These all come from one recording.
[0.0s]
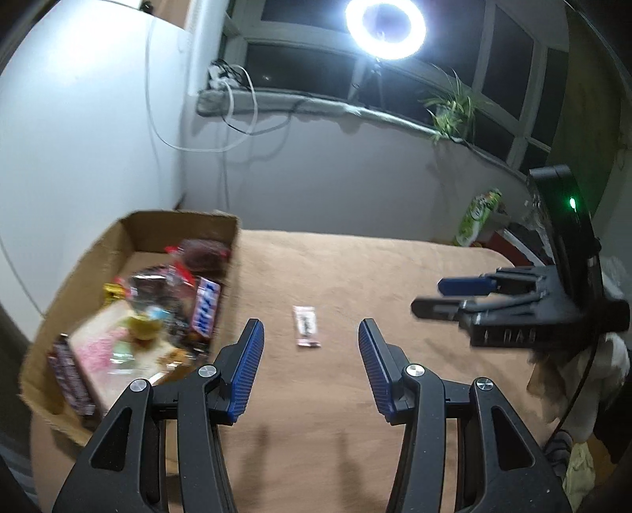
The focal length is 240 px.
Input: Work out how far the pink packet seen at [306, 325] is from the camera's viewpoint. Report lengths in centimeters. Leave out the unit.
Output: 24.1
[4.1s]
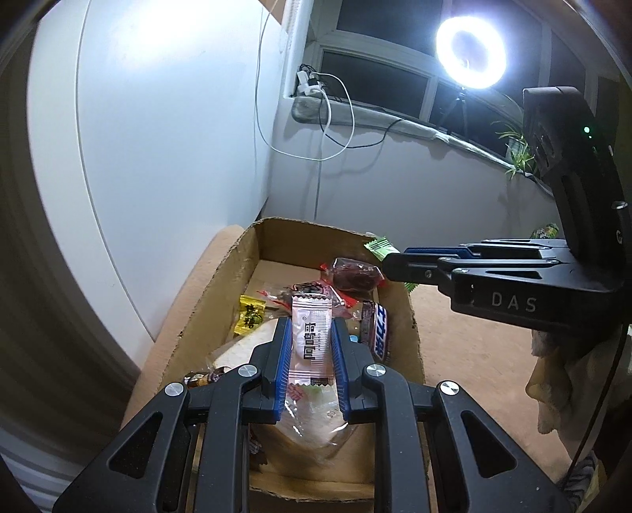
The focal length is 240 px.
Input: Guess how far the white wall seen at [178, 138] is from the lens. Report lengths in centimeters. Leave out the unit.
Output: 19.3
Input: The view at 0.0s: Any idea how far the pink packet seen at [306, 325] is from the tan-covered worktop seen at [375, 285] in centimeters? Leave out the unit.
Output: 11.8
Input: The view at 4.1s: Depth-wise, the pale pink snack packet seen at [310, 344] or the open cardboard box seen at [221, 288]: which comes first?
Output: pale pink snack packet
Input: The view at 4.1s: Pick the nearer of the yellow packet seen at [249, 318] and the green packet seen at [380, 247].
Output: green packet
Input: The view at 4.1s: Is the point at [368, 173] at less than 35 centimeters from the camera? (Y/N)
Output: N.
